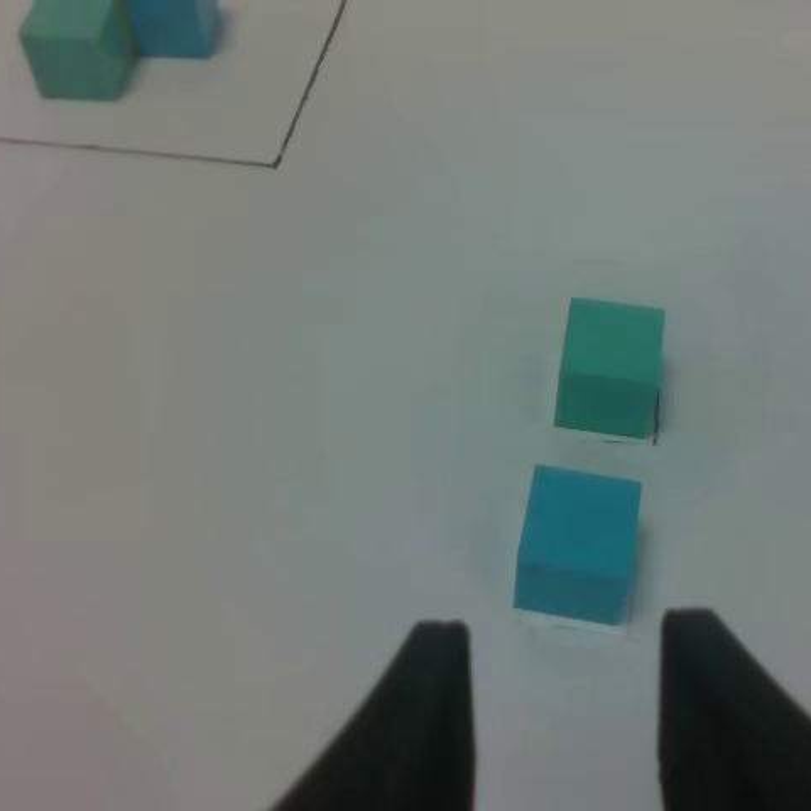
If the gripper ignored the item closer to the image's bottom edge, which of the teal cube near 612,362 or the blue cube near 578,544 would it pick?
the teal cube

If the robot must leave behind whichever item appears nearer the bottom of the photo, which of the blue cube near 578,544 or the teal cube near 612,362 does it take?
the teal cube

